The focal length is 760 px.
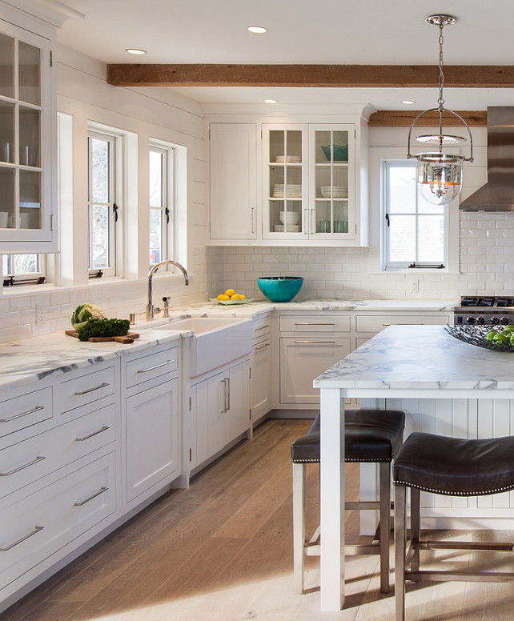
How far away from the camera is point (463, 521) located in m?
3.56

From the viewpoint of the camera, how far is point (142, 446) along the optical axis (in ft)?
12.7

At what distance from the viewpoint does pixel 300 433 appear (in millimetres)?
5758

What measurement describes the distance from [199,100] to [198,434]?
2.92 meters

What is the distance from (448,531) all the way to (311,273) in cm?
361

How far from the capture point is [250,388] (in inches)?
219

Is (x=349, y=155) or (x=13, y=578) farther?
(x=349, y=155)

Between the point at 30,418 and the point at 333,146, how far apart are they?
4.18 metres

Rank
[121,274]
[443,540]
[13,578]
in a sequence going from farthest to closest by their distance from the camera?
[121,274] → [443,540] → [13,578]

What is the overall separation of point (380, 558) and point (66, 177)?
2.77 m

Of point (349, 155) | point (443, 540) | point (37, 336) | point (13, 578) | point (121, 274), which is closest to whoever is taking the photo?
point (13, 578)

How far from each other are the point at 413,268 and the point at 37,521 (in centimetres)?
468

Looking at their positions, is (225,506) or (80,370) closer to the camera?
(80,370)

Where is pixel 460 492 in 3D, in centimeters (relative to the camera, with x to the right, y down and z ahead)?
(70, 62, 260)

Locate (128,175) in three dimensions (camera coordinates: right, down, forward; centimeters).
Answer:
(-89, -93, 526)

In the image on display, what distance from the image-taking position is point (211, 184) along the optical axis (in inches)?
253

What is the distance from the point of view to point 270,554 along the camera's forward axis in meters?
3.42

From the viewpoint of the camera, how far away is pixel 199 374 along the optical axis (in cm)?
453

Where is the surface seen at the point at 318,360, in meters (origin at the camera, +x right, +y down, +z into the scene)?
(0.49, 0.40, 6.15)

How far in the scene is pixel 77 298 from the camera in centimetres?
452

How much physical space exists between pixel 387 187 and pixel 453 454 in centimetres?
440

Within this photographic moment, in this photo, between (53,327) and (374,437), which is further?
(53,327)

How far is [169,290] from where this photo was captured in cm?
581
